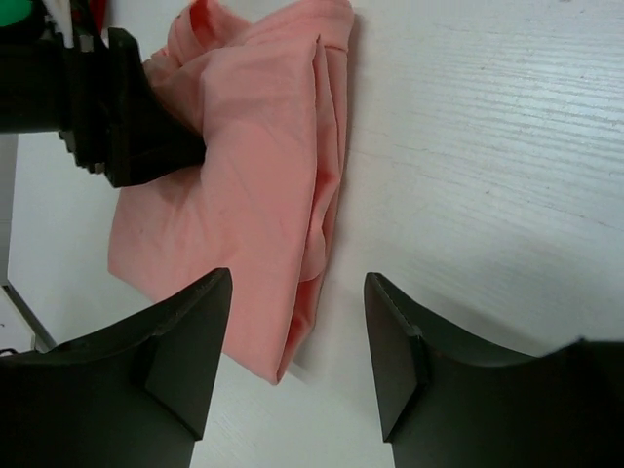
The distance between the lens and the spot at (579, 237) is 17.8 cm.
The distance between the lens and the spot at (386, 402) is 10.6 cm.
The distance between the lens and the spot at (584, 120) is 17.6 cm.
The distance between the lens and the spot at (333, 374) is 26.5 cm.
The distance between the lens and the spot at (379, 136) is 23.9 cm.
